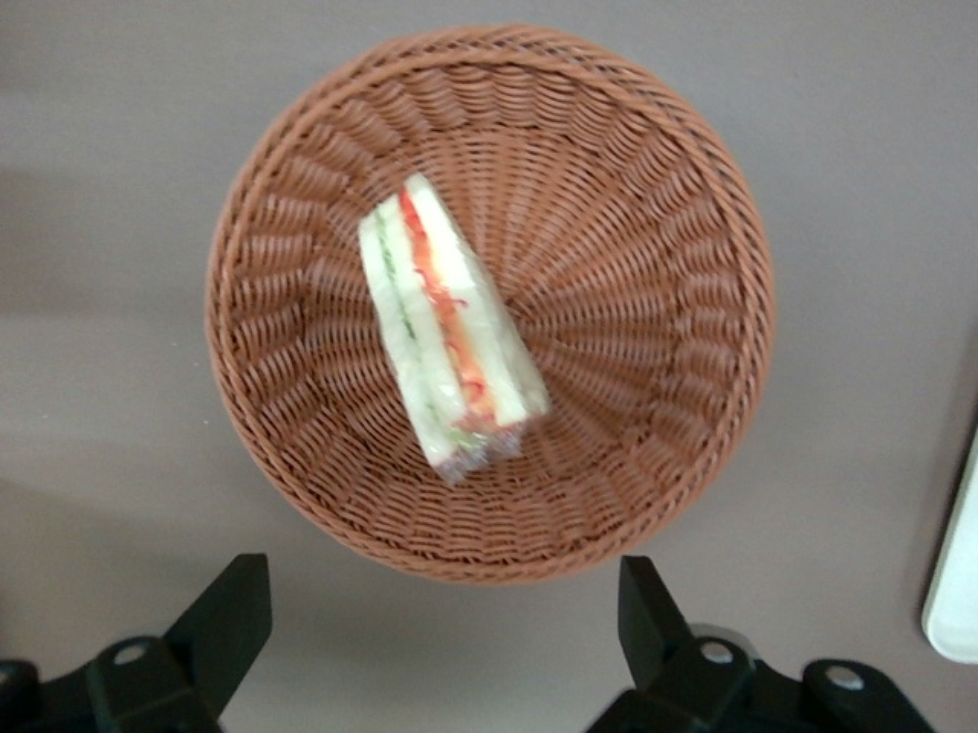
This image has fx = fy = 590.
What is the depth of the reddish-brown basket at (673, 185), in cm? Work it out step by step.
Actual span ≈ 28.7 cm
Edges: (207, 304), (772, 304)
Apparent span = 772 − 207 = 565 px
Depth = focal length × actual span ÷ apparent span = 590 × 28.7 ÷ 565 = 30.0 cm
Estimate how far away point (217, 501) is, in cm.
39.4
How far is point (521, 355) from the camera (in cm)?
28.0
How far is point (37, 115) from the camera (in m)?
0.328
